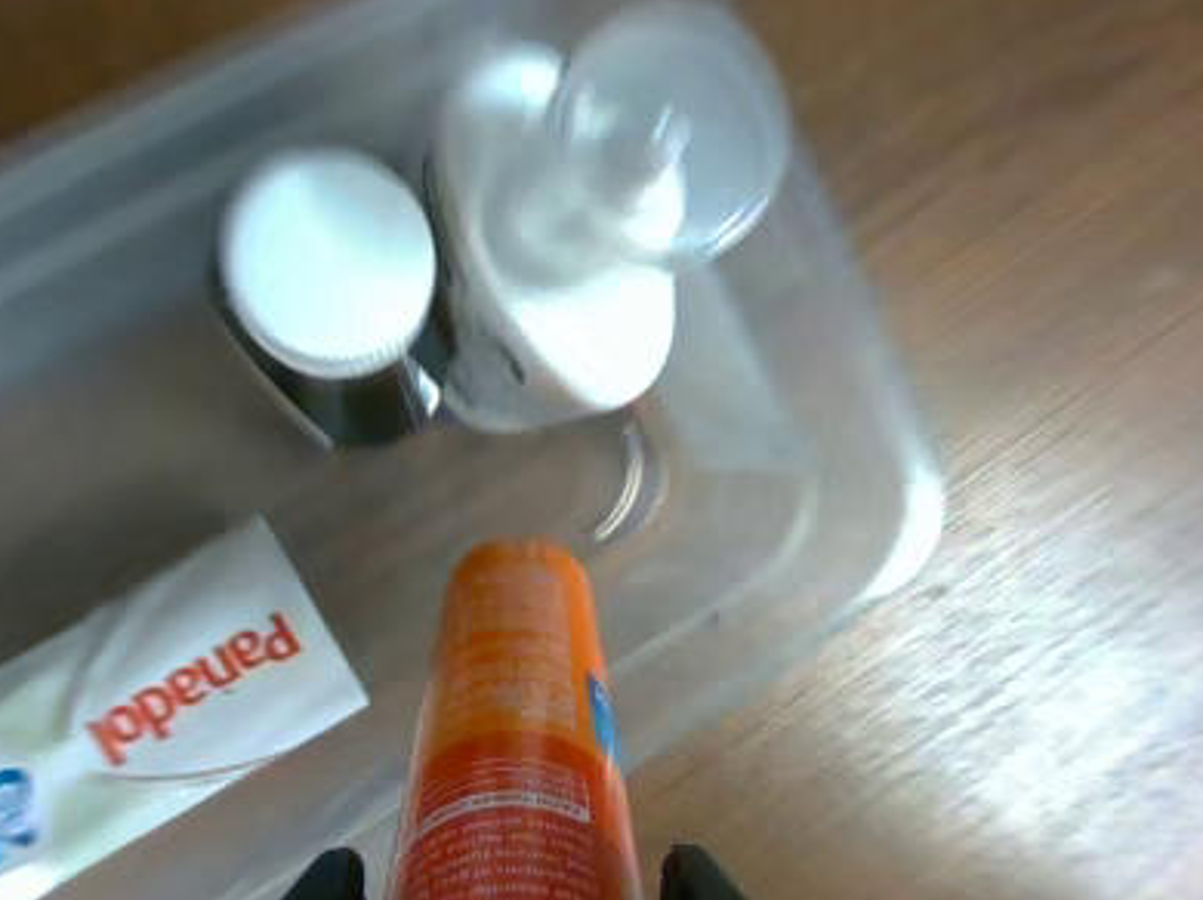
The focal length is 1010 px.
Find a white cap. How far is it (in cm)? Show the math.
Position in the image: (325, 232)
Opposite edges: (326, 149), (326, 377)
Apparent size = 377 - 149 = 228 px
Physical size ~ 3.2 cm
Distance = focal length * physical size / apparent size = 1010 * 3.2 / 228 = 14.2 cm
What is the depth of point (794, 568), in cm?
28.8
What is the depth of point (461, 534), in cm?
26.7
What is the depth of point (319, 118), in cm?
17.9
